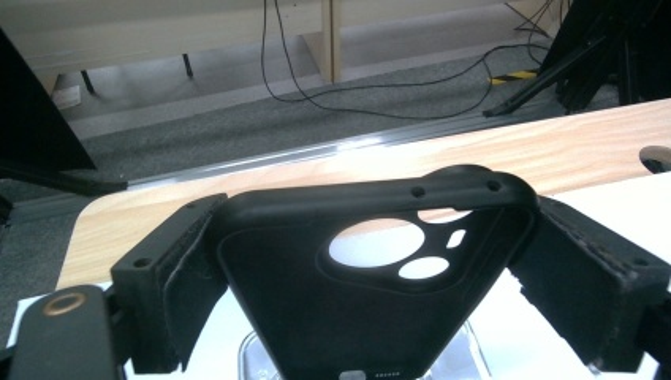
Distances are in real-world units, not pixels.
direct distance point <516, 227>–point <98, 59> - 143.9 centimeters
point <197, 41> → point <306, 133> length - 50.2 centimeters
depth of point <306, 133> - 136.2 centimeters
point <606, 160> z-depth - 33.4 centimeters
point <197, 41> minus point <610, 238> depth - 112.9 centimeters
point <168, 124> to point <606, 160> straight line - 144.7 centimeters
range offset point <168, 124> behind point <98, 59> - 24.4 centimeters
